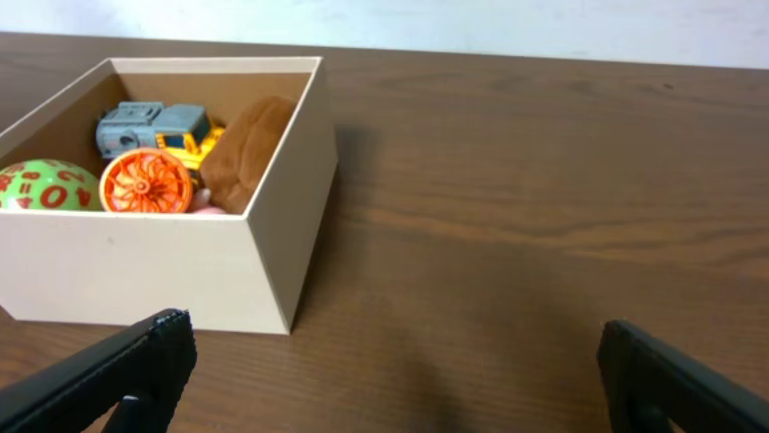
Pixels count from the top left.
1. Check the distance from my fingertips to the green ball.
The green ball lies roughly 24.8 centimeters from the fingertips.
